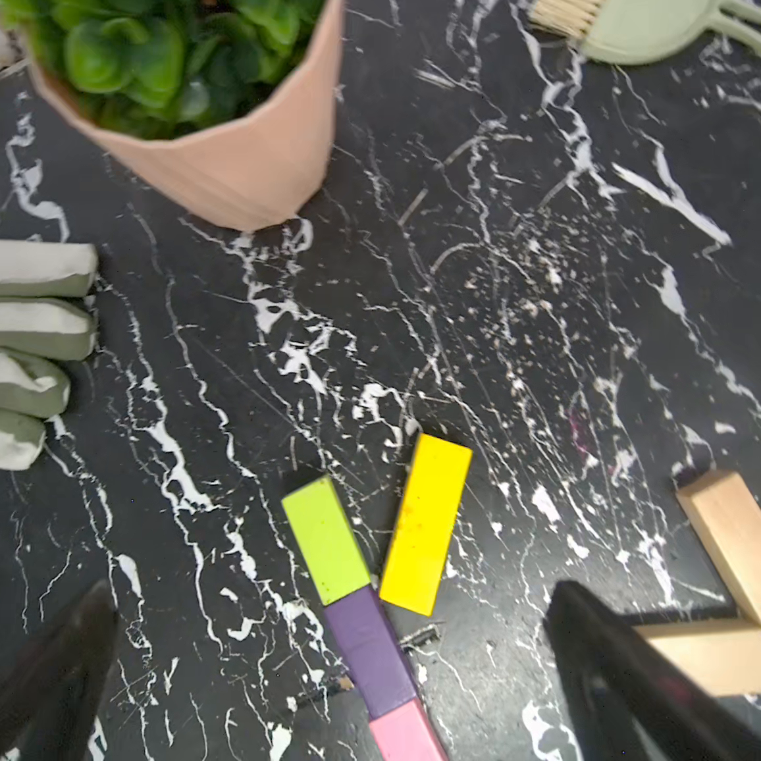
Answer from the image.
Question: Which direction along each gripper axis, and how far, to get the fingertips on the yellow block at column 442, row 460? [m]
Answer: The TCP reaches the yellow block at column 442, row 460 after a tool-frame translation of 0.059 m to the right, 0.076 m down and 0.139 m forward.

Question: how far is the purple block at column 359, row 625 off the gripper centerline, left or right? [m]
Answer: Roughly 0.011 m to the right for the purple block at column 359, row 625.

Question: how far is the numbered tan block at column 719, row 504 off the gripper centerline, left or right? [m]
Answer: Roughly 0.207 m to the right for the numbered tan block at column 719, row 504.

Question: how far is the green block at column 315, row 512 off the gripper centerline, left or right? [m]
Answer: Roughly 0.014 m to the left for the green block at column 315, row 512.

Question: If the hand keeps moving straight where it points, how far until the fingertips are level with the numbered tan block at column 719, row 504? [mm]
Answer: Estimated 118 mm.

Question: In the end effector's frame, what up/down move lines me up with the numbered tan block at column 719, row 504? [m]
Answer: The up/down move of the end effector in its own frame that lines it up with the numbered tan block at column 719, row 504 is 0.087 m down.

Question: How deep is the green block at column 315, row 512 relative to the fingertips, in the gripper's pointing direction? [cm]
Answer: Around 12.9 cm forward.

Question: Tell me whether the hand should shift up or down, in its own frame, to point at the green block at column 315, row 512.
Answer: To aim directly at the green block at column 315, row 512, the end effector must shift, in its own frame, down.

